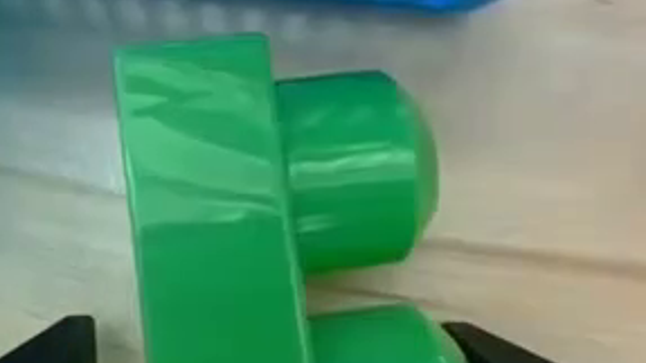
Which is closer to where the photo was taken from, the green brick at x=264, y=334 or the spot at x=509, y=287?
It's the green brick at x=264, y=334.
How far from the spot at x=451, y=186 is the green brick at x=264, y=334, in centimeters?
Somewhere around 4.0 centimeters.
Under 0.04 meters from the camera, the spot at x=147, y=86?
No
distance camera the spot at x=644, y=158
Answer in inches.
It's 4.3 inches away.
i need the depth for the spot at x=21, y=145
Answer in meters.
Around 0.104 meters.
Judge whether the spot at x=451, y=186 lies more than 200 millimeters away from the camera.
No
